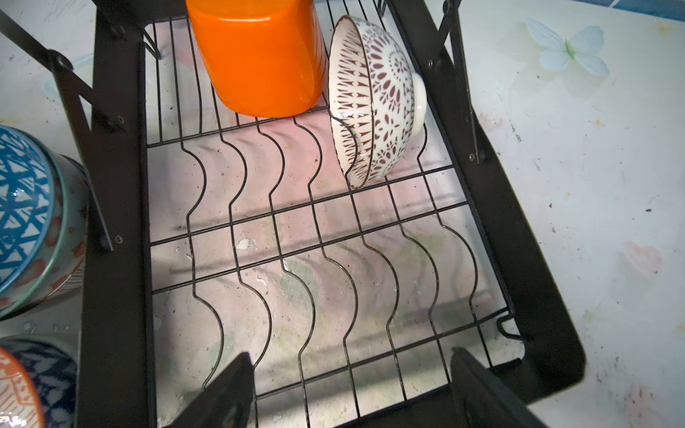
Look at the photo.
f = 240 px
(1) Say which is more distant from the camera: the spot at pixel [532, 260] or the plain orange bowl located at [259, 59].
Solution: The plain orange bowl located at [259, 59].
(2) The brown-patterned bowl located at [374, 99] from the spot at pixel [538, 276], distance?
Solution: 15.6 centimeters.
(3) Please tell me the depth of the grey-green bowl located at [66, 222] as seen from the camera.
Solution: 15.3 centimeters.
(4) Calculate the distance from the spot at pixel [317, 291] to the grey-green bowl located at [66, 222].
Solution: 16.9 centimeters.
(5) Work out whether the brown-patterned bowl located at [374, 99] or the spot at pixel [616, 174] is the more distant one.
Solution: The spot at pixel [616, 174].
